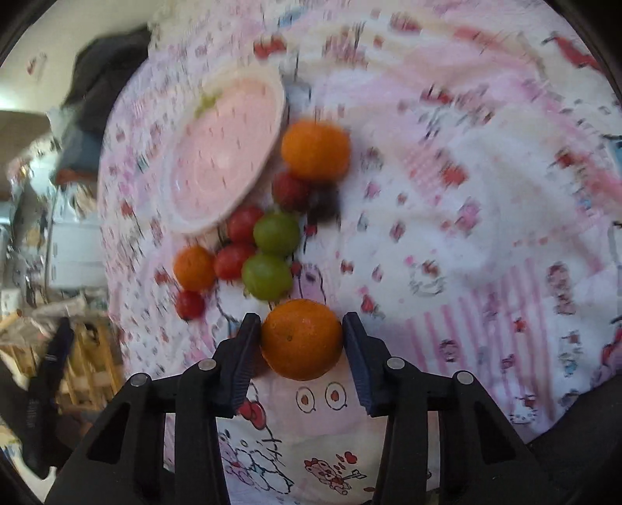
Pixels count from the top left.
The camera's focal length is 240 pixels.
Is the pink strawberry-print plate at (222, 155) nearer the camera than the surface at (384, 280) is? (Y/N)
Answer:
N
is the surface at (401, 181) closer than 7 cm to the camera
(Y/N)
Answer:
N
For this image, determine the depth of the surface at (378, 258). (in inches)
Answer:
Somewhere near 4.9 in.
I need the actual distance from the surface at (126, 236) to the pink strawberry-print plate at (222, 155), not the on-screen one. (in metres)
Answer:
roughly 0.233 m
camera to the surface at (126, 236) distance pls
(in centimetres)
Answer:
Depth: 31.8 cm.
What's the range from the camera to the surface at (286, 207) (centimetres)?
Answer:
Looks like 15.9 cm.
